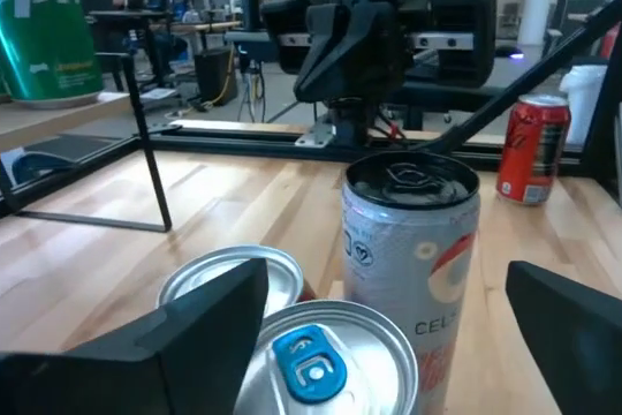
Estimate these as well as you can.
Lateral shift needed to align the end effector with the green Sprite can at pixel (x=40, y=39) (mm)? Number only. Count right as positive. -235
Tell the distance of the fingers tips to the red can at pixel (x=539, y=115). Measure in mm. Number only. 372
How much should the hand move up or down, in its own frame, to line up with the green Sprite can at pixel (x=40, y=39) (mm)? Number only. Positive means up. 80
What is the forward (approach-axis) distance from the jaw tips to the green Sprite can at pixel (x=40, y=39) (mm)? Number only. 193
